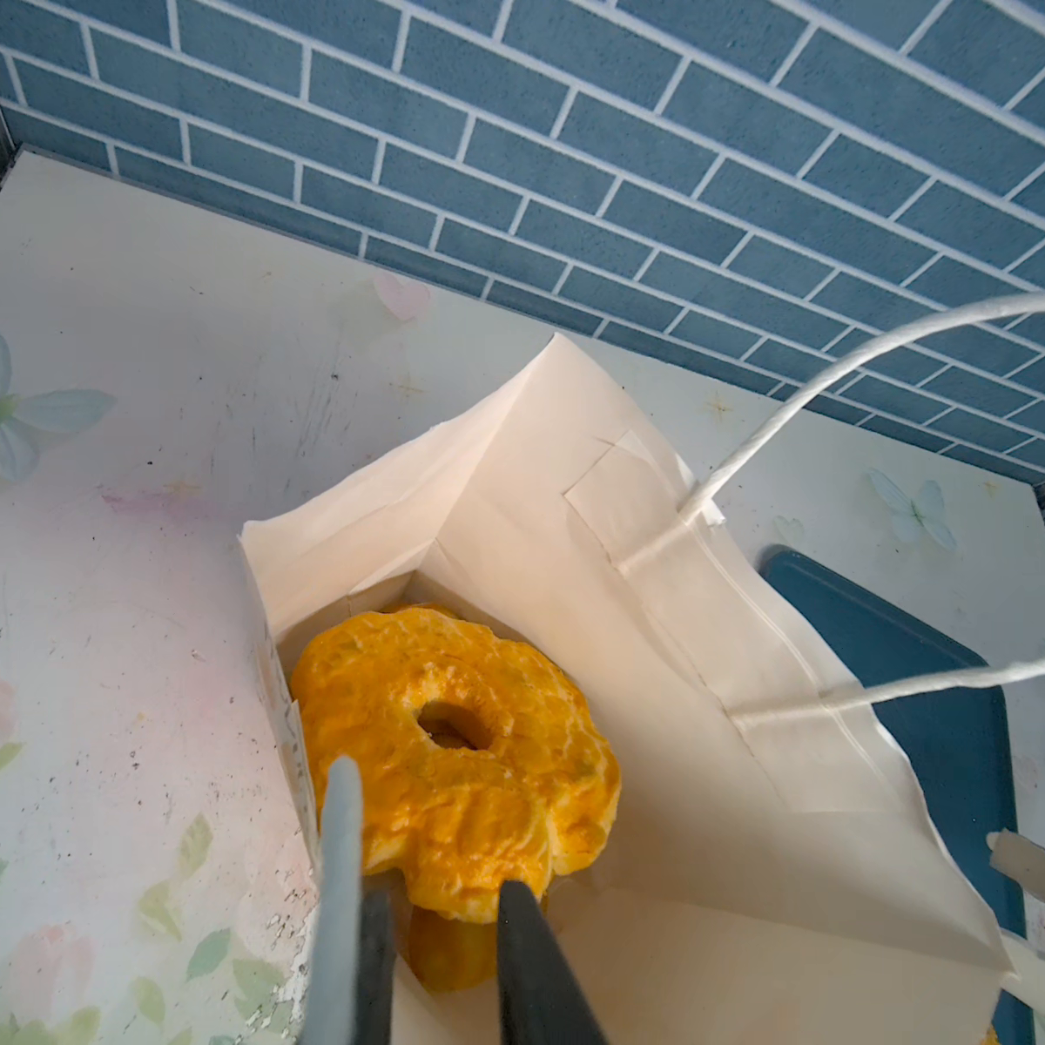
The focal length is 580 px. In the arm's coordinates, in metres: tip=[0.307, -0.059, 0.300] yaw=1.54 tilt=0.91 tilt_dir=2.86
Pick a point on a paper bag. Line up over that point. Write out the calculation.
Paper bag: at (624, 633)
Where the gripper would land: (289, 862)
Offset right in the image ≈ 0.098 m
Offset up in the image ≈ 0.075 m
Image right, in the arm's axes = (cos(yaw), sin(yaw)) = (cos(1.54), sin(1.54)) = (0.031, 1.000)
Image up, in the arm's axes = (-sin(yaw), cos(yaw)) = (-1.000, 0.031)
Move = offset right × image right + offset up × image up = 0.098 × (0.031, 1.000) + 0.075 × (-1.000, 0.031) = (-0.072, 0.100) m
Goal = tip + move = (0.307, -0.059) + (-0.072, 0.100) = (0.235, 0.041) m
Distance to move = √((-0.072)² + 0.100²) = 0.123 m
Already lined up (within 0.02 m)? 0.123 ≥ 0.02, so no
